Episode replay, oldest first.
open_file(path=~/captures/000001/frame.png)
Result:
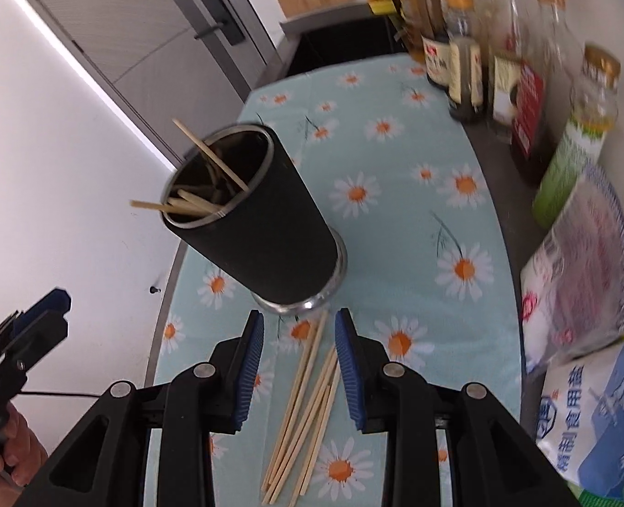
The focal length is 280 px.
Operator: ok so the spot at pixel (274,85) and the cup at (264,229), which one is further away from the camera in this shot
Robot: the spot at pixel (274,85)
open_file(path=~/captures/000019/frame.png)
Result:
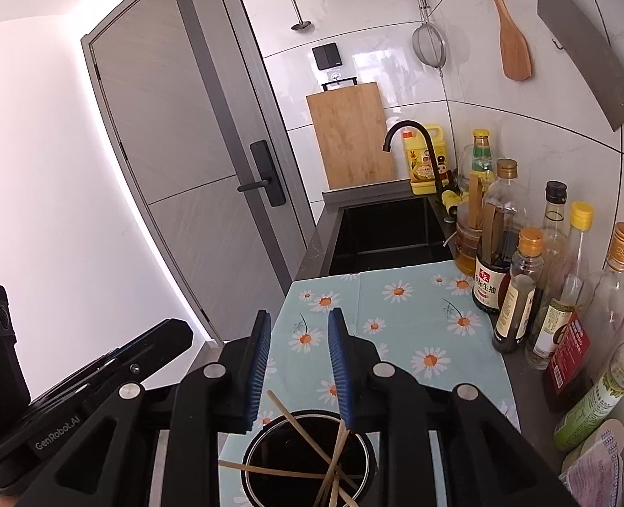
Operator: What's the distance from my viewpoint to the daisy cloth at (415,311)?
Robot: about 19.3 inches
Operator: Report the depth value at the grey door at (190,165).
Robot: about 44.8 inches
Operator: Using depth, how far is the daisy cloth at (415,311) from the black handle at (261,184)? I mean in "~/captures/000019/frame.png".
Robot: about 31.9 inches
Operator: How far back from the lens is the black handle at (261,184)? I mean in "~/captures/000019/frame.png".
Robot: about 42.8 inches
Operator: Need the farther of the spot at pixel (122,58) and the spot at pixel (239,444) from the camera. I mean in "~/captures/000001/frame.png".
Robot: the spot at pixel (122,58)
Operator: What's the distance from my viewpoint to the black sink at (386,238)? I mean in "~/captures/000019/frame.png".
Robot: about 40.0 inches
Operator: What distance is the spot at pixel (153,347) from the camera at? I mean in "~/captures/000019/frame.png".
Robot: about 4.9 inches
